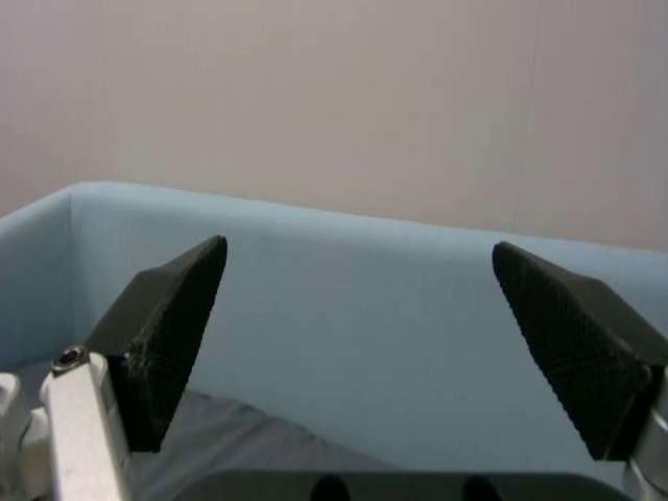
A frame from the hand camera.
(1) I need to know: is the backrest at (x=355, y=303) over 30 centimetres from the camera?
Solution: yes
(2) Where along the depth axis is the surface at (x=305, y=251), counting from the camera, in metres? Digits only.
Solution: 0.392
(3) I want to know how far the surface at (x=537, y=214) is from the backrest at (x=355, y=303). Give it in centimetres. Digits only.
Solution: 24.0
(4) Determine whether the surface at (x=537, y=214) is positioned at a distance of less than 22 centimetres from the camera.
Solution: no
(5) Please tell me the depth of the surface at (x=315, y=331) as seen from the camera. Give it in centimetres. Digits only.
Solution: 40.9
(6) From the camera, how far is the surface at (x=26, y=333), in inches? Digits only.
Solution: 20.7
